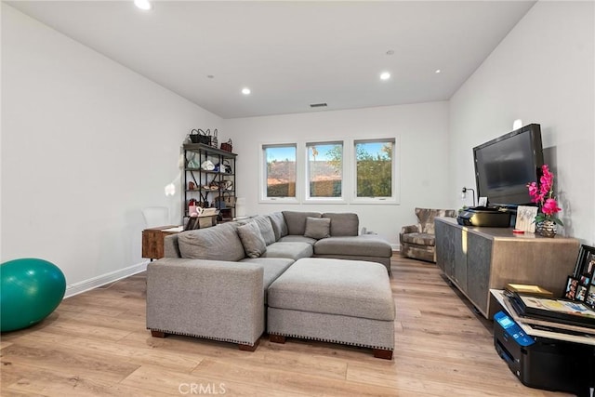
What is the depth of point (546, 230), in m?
1.933
